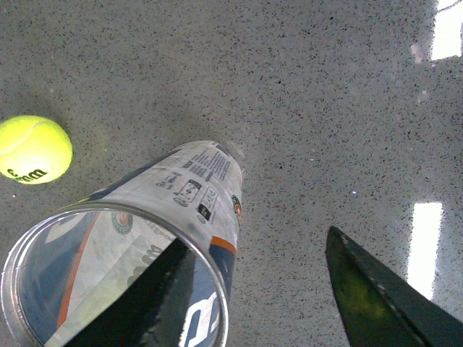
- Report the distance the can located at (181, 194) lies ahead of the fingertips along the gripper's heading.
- 0.013 m
